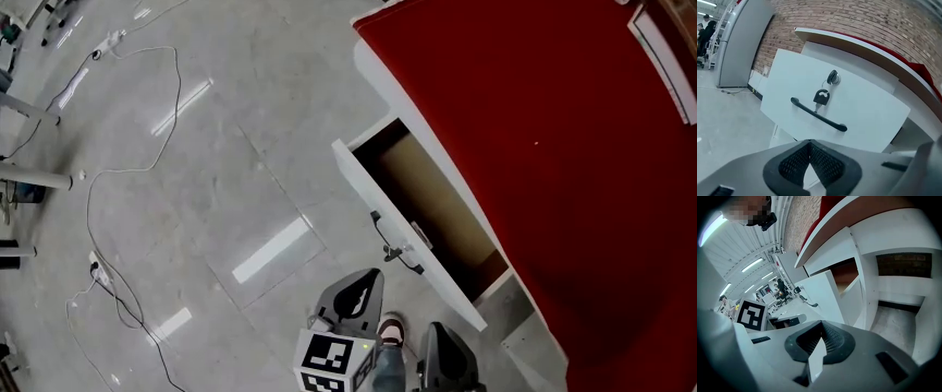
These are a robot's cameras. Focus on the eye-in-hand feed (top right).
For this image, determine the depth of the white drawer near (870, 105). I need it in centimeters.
~12.3 cm
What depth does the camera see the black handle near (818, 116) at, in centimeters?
~13.6 cm
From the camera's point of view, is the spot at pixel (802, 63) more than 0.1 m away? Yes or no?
Yes
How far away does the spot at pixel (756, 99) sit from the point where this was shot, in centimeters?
~101.3 cm
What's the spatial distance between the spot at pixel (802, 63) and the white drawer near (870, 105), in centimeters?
~14.2 cm
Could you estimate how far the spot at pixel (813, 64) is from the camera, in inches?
~5.7 in
